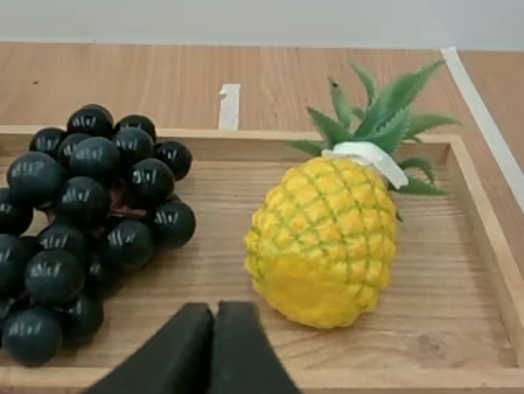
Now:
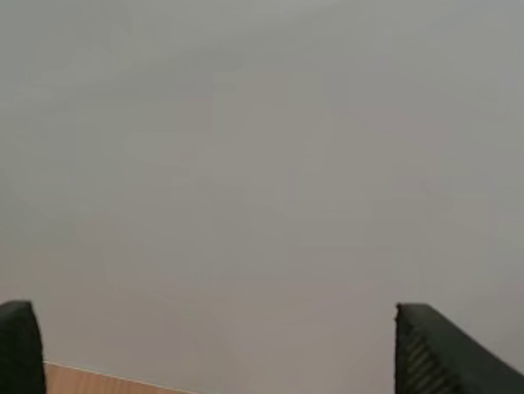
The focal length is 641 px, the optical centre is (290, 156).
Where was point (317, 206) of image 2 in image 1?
out of view
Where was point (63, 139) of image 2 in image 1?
out of view
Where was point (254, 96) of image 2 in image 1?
out of view
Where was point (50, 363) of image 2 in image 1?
[140, 44]
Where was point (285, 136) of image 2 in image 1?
out of view
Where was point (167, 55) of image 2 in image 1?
out of view
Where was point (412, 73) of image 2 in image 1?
out of view
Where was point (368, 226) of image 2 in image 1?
out of view
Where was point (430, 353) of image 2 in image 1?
on the gripper
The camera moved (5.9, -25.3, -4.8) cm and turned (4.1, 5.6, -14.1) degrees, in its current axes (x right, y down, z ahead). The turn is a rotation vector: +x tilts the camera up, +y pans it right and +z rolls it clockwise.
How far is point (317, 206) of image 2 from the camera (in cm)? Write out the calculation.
In image 1: out of view, so can't triangulate
Estimated depth ≈ 43.0 cm
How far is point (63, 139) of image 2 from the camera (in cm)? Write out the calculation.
In image 1: out of view, so can't triangulate
Estimated depth ≈ 40.4 cm
